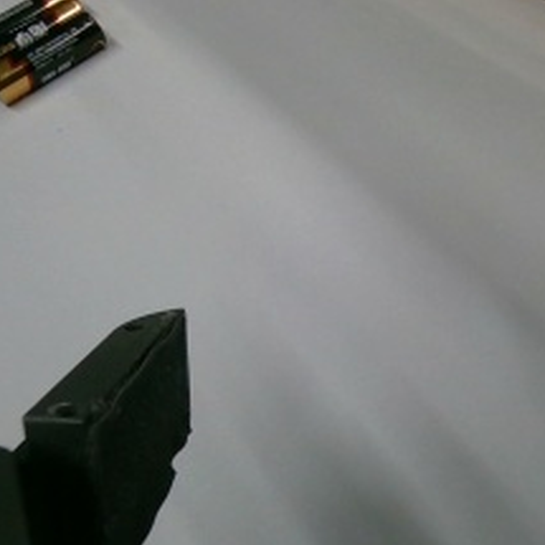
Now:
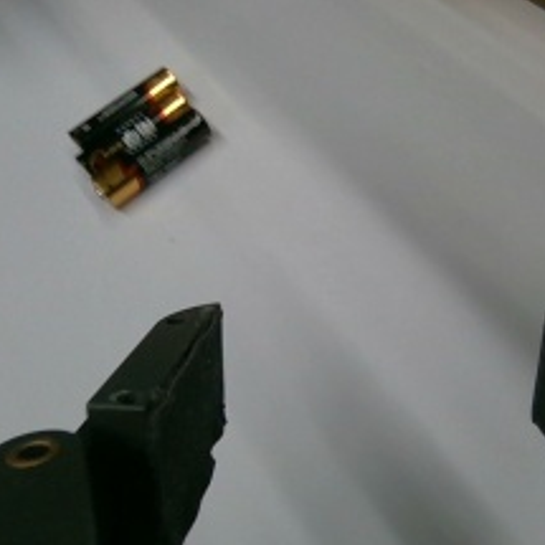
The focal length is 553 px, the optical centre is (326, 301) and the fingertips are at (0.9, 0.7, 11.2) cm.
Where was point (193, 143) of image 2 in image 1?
[87, 45]
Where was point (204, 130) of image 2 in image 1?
[97, 35]
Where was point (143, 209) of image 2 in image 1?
[34, 106]
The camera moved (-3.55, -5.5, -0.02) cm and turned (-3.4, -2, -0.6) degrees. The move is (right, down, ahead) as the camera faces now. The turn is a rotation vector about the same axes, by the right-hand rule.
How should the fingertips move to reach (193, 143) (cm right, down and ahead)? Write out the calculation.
Same point in image 1: (87, 45)
Lens distortion: small
Corrected for the turn = (87, 45) rotated by (3.4, 2, 0.6) degrees = (106, 6)
Disparity in y = 6 - 143 = -137 px
Pixels from centre = 6 - 301 = -295 px
Depth = (focal length * move down - pixels from centre * move ahead) / disparity = (553 * (-5.5) - (-295) * (-0.02)) / (-137) = (-3041.5 - 5.9) / (-137) = -3047.4 / (-137) = 22.2 cm
Right of the camera = (x - centre x) * depth / focal length = (193 - 326) * 22.2 / 553 = -5.3 cm
Down from the camera = (y - centre y) * depth / focal length = (143 - 301) * 22.2 / 553 = -6.3 cm
Offset = (right, down, depth) - fingertips = (-5.3, -6.3, 22.2) - (0.9, 0.7, 11.2) = (-6.2, -7.0, 11.0) cm
Between the fingers? no
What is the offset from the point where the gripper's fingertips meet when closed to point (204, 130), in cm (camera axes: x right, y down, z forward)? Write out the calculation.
Same point in image 1: (97, 35)
Lens distortion: small
Corrected for the turn = (97, 35) rotated by (3.4, 2, 0.6) degrees = (116, -5)
Disparity in y = -5 - 130 = -135 px
Pixels from centre = -5 - 301 = -306 px
Depth = (focal length * move down - pixels from centre * move ahead) / disparity = (553 * (-5.5) - (-306) * (-0.02)) / (-135) = (-3041.5 - 6.12) / (-135) = -3047.62 / (-135) = 22.6 cm
Right of the camera = (x - centre x) * depth / focal length = (204 - 326) * 22.6 / 553 = -5.0 cm
Down from the camera = (y - centre y) * depth / focal length = (130 - 301) * 22.6 / 553 = -7.0 cm
Offset = (right, down, depth) - fingertips = (-5.0, -7.0, 22.6) - (0.9, 0.7, 11.2) = (-5.9, -7.7, 11.4) cm
Between the fingers? no
